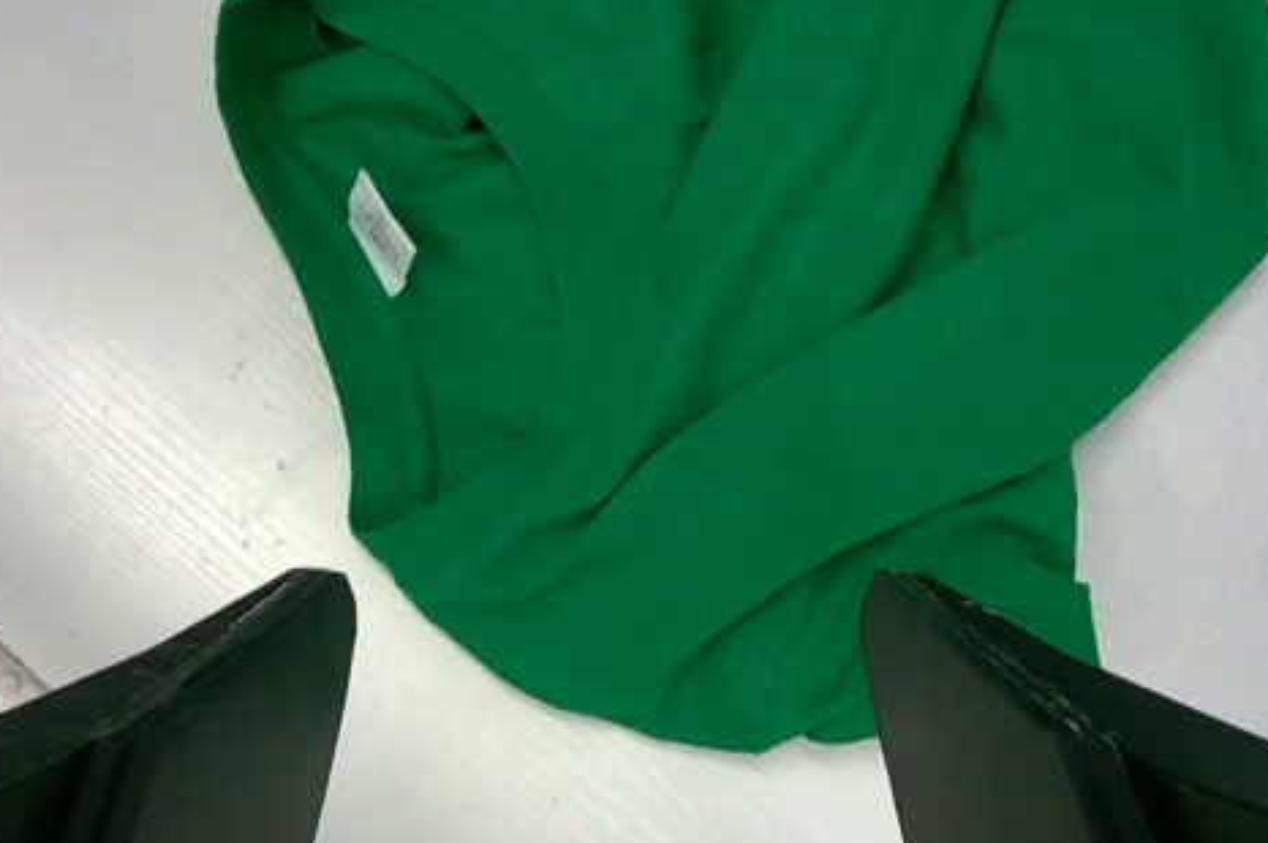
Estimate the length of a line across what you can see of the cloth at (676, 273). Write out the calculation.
Real size ≈ 28.6 cm
Edges: (297, 273), (1244, 273)
Size in the image = 1244 - 297 = 947 px
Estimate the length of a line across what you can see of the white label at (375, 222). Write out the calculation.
Real size ≈ 3.3 cm
Edges: (354, 183), (407, 282)
Size in the image = sqrt((407 - 354)^2 + (282 - 183)^2) = 112 px
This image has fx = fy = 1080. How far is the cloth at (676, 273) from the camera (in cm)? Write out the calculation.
Depth = focal length * real size / size in the image = 1080 * 28.6 / 947 = 32.6 cm
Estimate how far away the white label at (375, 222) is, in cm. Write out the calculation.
Depth = focal length * real size / size in the image = 1080 * 3.3 / 112 = 31.8 cm
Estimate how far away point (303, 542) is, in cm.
34.6
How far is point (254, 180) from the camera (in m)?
0.331
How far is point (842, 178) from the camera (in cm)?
31.2
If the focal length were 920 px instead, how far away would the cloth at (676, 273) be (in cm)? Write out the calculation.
Depth = focal length * real size / size in the image = 920 * 28.6 / 947 = 27.8 cm
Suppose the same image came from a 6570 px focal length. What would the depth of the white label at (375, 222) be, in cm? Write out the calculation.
Depth = focal length * real size / size in the image = 6570 * 3.3 / 112 = 193.6 cm
